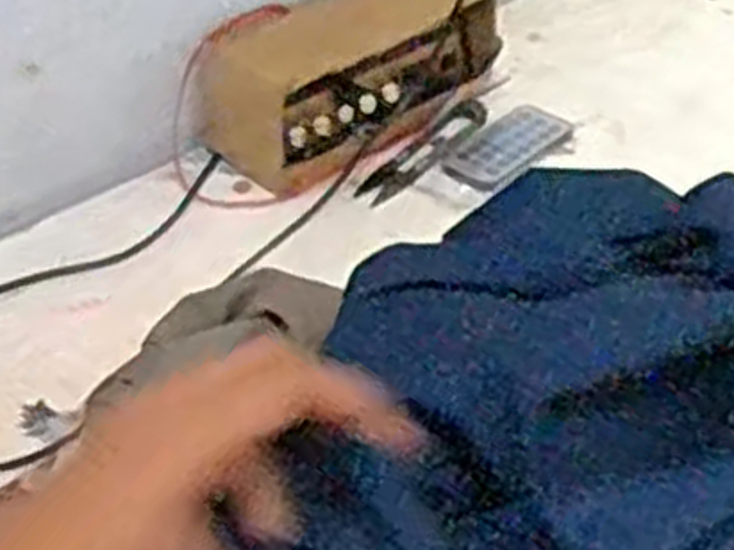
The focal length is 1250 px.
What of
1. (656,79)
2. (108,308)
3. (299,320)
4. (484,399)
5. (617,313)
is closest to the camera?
(484,399)

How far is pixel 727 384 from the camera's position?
44.5cm

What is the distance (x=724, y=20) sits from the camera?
33.93 inches

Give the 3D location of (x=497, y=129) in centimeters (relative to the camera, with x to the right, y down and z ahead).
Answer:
(7.9, -8.9, 76.5)

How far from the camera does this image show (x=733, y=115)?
0.79 meters

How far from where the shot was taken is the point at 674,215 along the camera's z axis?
19.58 inches

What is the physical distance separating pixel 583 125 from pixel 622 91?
0.05 m

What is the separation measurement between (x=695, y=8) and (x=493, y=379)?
52.9cm

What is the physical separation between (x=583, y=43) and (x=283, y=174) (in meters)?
0.24

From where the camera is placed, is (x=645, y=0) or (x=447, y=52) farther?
(x=645, y=0)

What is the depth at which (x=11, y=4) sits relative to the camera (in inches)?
25.17

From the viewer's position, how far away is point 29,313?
25.56 inches

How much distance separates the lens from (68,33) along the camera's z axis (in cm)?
66.8

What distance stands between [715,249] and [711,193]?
3.1 cm

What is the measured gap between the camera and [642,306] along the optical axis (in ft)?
1.51

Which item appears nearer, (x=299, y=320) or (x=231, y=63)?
(x=299, y=320)

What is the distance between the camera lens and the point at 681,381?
441 millimetres

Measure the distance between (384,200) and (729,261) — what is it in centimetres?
27.7

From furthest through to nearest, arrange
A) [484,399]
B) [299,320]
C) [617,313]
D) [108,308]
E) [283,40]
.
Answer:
[283,40]
[108,308]
[299,320]
[617,313]
[484,399]

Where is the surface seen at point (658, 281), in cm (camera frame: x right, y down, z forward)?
(10.8, 0.2, 47.0)

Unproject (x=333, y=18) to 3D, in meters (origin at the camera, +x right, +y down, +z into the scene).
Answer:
(-0.020, -0.150, 0.730)

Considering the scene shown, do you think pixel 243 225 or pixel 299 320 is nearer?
pixel 299 320

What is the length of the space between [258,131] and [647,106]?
9.74 inches
